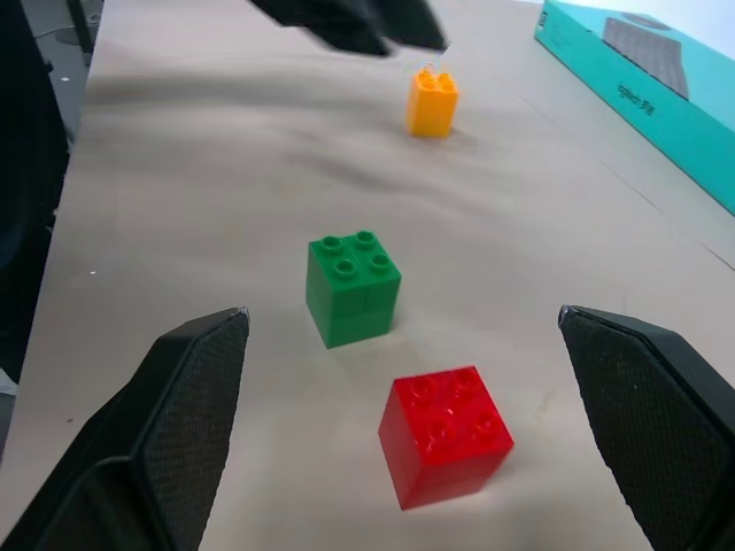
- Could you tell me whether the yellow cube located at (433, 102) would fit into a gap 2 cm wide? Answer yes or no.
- No
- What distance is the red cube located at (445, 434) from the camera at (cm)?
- Around 13.4 cm.
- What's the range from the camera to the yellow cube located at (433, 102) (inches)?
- Around 12.8 in.
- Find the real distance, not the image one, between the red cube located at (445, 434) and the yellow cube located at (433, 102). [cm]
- Estimated: 25.8 cm.
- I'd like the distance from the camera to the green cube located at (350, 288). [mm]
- It's roughly 177 mm from the lens.
